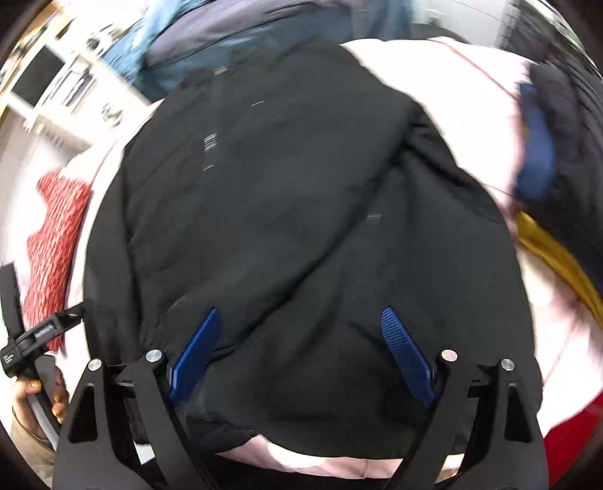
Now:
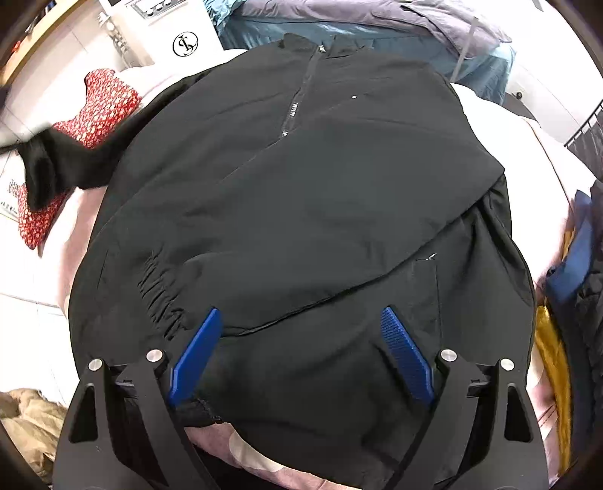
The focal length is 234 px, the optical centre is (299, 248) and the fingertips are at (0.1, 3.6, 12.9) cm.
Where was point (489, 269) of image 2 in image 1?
[437, 205]
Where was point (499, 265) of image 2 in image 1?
[448, 196]
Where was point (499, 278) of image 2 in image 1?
[452, 209]
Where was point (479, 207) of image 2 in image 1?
[408, 147]
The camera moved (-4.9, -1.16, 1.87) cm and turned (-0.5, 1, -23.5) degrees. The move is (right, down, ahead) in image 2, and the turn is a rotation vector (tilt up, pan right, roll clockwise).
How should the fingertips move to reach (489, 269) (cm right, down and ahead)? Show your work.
In image 1: (437, 205)
Lens distortion: too large to triangulate
Estimated depth ≈ 16.1 cm
Right of the camera ≈ 17.4 cm
Down from the camera ≈ 1.9 cm
Offset = (right, down, depth) − fingertips = (17.4, 1.9, 16.1) − (0.1, 3.6, 12.9) = (17.3, -1.7, 3.2) cm
Between the fingers? no
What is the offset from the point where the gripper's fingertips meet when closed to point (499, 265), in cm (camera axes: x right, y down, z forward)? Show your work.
In image 1: (448, 196)
Lens distortion: too large to triangulate
Estimated depth ≈ 16.0 cm
Right of the camera ≈ 18.9 cm
Down from the camera ≈ 1.6 cm
Offset = (right, down, depth) − fingertips = (18.9, 1.6, 16.0) − (0.1, 3.6, 12.9) = (18.8, -2.0, 3.1) cm
Between the fingers? no
